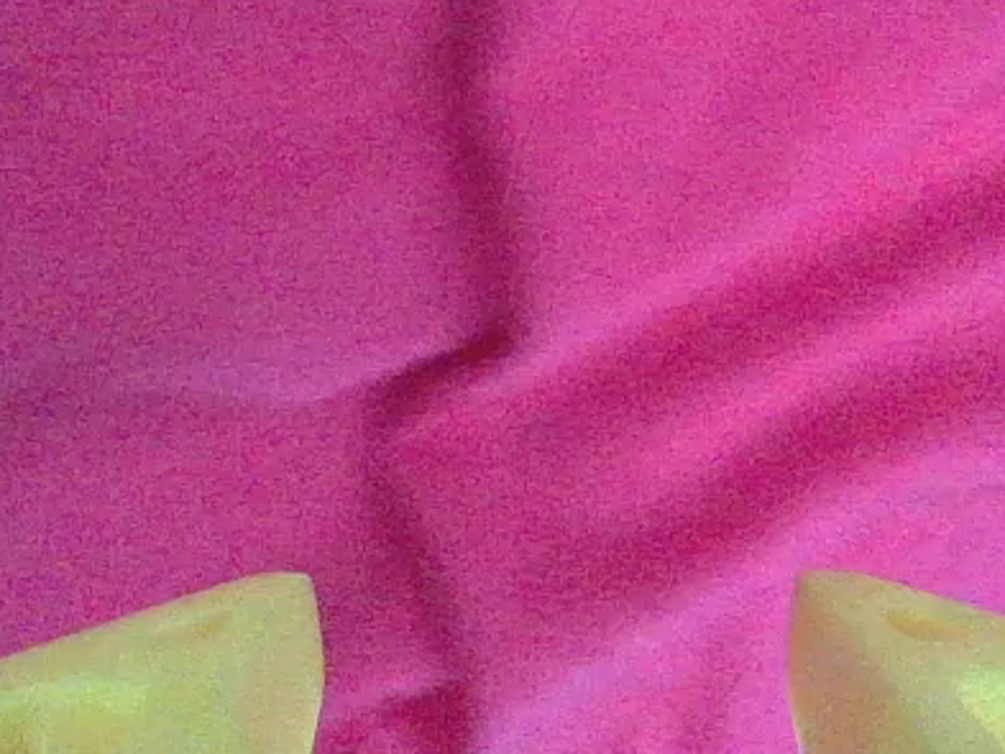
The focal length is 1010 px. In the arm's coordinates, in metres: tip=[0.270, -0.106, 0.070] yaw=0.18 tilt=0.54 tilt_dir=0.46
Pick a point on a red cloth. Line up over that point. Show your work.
Red cloth: pixel (540, 139)
Going straight down, the gripper lands at: (359, 404)
Gap right in the image ≈ 0.028 m
Gap up in the image ≈ 0.035 m
Image right, in the arm's axes = (cos(yaw), sin(yaw)) = (cos(0.18), sin(0.18)) = (0.984, 0.179)
Image up, in the arm's axes = (-sin(yaw), cos(yaw)) = (-0.179, 0.984)
Move = gap right × image right + gap up × image up = 0.028 × (0.984, 0.179) + 0.035 × (-0.179, 0.984) = (0.021, 0.039) m
Target = tip + move = (0.270, -0.106) + (0.021, 0.039) = (0.291, -0.067) m
Distance to move = √(0.021² + 0.039²) = 0.044 m
Lined up already (within 0.02 m)? 0.044 ≥ 0.02, so no
